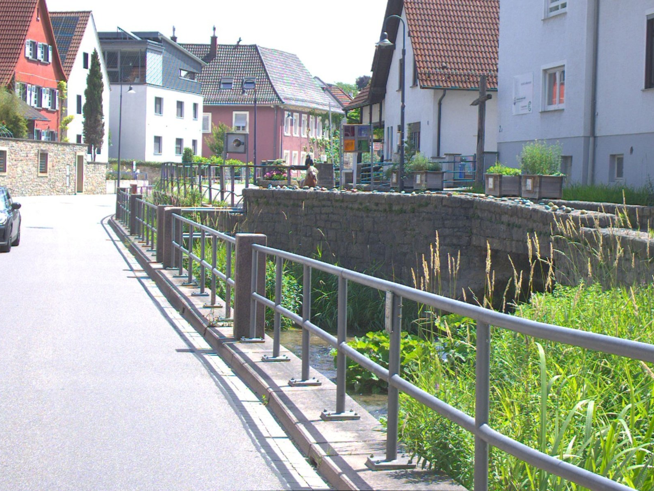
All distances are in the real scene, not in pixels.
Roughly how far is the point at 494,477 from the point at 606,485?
5.08 feet

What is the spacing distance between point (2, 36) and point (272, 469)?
7343cm

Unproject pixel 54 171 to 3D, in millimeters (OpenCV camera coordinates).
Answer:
(-14441, -3891, 74407)

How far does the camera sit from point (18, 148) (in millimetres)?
69493

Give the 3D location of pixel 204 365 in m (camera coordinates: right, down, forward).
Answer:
(-1.16, 1.13, 13.27)

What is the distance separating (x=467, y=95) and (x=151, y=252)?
24070 millimetres

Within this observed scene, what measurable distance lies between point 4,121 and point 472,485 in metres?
64.2

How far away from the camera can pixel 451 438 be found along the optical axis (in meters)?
7.55

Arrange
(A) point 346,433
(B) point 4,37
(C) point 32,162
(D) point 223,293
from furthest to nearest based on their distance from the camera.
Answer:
(B) point 4,37 → (C) point 32,162 → (D) point 223,293 → (A) point 346,433

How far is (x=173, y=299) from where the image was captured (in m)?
21.1

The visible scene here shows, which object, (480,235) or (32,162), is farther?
(32,162)

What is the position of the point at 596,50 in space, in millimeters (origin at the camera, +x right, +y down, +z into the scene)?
(7252, -5193, 37609)

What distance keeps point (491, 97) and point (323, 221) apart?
22316 millimetres

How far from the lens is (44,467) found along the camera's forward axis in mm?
8059

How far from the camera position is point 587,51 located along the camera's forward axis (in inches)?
1512

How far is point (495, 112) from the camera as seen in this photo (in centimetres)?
4523

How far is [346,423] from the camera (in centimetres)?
936

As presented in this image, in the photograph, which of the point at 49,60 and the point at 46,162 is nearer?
the point at 46,162

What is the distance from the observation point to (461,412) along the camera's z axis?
7612 millimetres

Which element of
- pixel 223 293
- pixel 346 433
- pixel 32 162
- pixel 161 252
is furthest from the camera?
pixel 32 162

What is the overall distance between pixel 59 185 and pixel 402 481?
69.4 m

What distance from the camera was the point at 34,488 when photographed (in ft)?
24.6

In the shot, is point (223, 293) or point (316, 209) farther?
point (316, 209)
